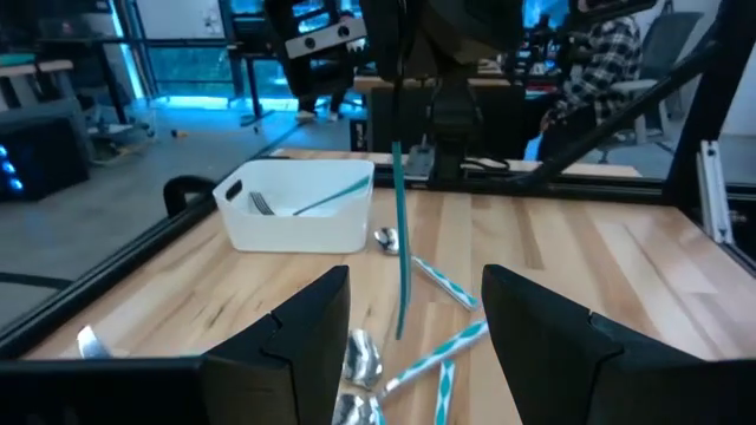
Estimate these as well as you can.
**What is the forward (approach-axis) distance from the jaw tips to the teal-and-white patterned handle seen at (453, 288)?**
26.9 centimetres

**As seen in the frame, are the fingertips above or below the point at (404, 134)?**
below

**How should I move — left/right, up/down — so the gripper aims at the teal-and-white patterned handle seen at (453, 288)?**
6.6 centimetres to the right and 16.1 centimetres down

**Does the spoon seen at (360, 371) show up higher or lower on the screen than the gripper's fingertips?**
lower

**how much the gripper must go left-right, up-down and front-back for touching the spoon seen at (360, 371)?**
2.8 centimetres to the left, 17.1 centimetres down and 15.5 centimetres forward

